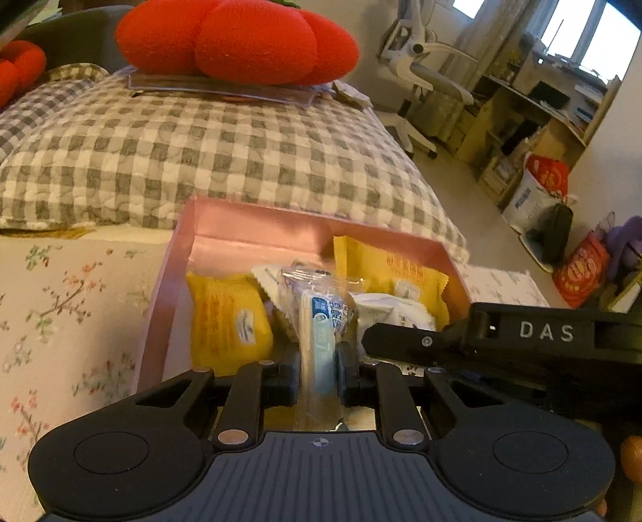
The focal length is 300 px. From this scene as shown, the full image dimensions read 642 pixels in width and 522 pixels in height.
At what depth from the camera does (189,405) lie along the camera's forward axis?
7.0 cm

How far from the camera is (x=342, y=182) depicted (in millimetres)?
283

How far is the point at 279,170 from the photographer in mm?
260

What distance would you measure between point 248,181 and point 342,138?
0.137m

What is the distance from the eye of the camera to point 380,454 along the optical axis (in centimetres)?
5.5

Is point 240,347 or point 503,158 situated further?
point 503,158

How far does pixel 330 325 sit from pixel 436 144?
2188 mm

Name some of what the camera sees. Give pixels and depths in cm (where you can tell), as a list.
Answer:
- blue label (321, 333): 13.8 cm
- red plush cushion (237, 40): 22.8 cm
- office chair (425, 76): 114.3 cm
- flowered sheet (60, 304)
- pink box (257, 219): 25.3 cm
- grey checked quilt (225, 148): 24.5 cm

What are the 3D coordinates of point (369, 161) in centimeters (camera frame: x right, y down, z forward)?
(5.2, -12.7, 30.8)

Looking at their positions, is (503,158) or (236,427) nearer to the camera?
(236,427)

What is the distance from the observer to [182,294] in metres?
0.213

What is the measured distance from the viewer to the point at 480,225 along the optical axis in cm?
129.7

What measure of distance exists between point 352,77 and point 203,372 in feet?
6.922

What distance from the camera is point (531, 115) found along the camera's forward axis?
4.244 ft

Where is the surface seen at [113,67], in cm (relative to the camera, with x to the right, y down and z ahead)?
(-40.2, -40.7, 36.4)

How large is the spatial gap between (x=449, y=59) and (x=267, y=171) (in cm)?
216.8

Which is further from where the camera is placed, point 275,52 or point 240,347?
point 275,52

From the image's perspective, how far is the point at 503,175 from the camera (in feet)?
4.877
